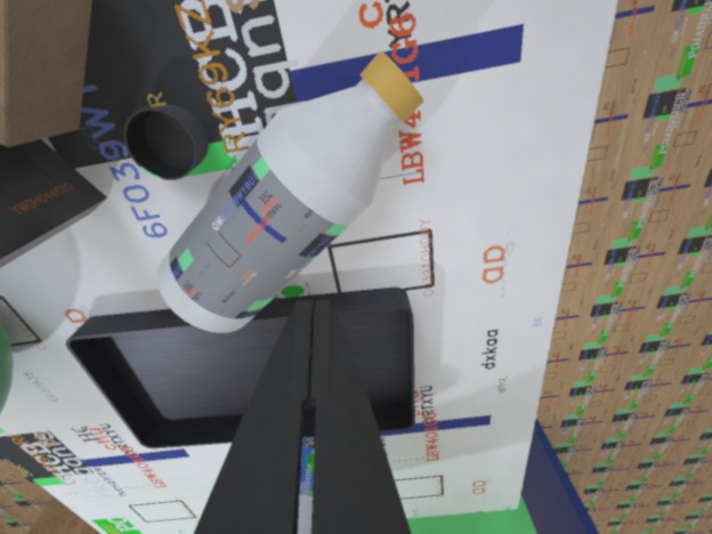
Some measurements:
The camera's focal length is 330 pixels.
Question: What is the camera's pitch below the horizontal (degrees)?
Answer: 58 deg

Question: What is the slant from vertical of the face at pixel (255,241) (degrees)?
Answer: 84 deg

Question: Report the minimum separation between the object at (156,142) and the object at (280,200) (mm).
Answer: 19 mm

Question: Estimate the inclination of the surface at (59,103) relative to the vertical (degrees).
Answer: 0 deg

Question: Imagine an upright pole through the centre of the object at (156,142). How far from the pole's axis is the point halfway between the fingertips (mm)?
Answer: 96 mm

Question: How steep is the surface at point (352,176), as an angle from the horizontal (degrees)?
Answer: 36 deg

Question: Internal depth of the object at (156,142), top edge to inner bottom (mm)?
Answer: 18 mm

